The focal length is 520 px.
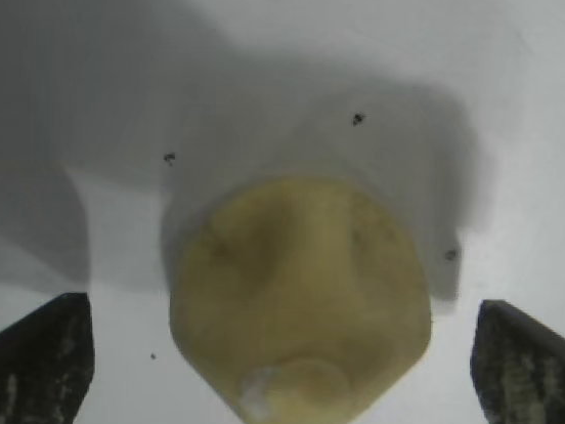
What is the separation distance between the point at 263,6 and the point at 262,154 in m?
0.035

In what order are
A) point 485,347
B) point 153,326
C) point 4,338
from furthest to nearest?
point 153,326 > point 485,347 > point 4,338

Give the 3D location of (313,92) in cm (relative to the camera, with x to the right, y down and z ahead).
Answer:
(0.8, -2.9, 12.9)

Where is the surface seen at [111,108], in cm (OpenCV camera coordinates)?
(-4.3, -2.6, 13.1)

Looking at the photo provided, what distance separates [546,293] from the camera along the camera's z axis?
141 millimetres

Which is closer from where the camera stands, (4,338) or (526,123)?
(4,338)

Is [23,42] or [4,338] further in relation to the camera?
[23,42]

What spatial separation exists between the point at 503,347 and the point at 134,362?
0.097 m

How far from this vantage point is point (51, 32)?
12.6 centimetres

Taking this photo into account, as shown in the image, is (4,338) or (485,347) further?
(485,347)

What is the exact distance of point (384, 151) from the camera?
0.132 meters

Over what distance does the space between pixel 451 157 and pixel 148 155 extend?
0.077 metres

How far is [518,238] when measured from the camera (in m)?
0.137

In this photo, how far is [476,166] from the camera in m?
0.133

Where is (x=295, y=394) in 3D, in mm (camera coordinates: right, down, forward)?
(3, 37, 109)

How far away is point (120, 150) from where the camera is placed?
0.439ft

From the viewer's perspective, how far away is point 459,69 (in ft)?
0.415

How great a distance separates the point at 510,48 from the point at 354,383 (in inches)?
3.38

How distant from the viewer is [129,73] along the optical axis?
0.422 feet

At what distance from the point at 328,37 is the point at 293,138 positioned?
0.084ft

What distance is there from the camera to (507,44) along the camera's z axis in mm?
125

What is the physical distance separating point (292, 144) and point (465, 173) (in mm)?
45

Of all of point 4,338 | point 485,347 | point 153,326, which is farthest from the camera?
point 153,326
